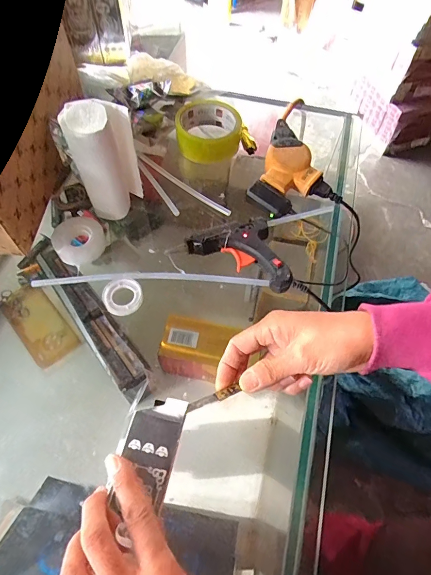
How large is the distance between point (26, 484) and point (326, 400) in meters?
0.46

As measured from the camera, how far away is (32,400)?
1.939 feet

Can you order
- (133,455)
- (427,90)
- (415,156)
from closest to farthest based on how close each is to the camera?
(133,455)
(427,90)
(415,156)

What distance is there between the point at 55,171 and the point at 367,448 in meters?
1.03

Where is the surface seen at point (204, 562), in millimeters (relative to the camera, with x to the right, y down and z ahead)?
(-13, 328, 449)

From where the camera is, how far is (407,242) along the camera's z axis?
1.53 m

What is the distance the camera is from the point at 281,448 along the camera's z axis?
0.55 meters

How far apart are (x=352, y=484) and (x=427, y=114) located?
1.45 metres

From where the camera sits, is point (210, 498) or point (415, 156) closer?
point (210, 498)

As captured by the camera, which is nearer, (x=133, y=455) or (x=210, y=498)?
(x=133, y=455)

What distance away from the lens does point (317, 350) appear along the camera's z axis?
290 millimetres

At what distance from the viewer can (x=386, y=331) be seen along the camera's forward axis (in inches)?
11.18

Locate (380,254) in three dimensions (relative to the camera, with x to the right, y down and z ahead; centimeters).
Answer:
(66.2, -13.1, 150.6)

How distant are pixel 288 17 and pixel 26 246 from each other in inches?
79.98

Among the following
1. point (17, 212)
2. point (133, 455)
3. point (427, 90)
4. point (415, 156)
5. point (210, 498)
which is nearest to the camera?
point (133, 455)

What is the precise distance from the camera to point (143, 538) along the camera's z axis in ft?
0.80

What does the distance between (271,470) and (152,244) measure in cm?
45.4

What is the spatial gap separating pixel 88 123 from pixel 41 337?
1.266 ft

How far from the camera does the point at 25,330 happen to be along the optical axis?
62.2 centimetres

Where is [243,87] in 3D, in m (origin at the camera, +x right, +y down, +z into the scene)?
(0.160, -1.146, 2.159)

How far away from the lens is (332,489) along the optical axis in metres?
1.09

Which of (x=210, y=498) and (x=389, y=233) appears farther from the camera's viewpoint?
(x=389, y=233)

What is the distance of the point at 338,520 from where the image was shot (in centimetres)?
76.5
